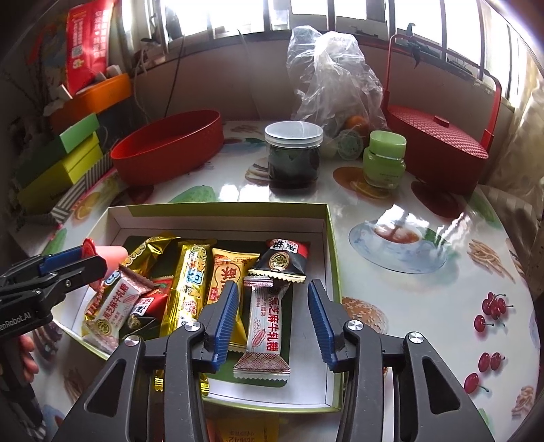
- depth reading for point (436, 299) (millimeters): 132
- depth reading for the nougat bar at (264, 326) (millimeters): 117
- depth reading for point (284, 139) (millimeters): 212
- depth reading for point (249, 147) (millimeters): 334
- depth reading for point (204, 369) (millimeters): 64
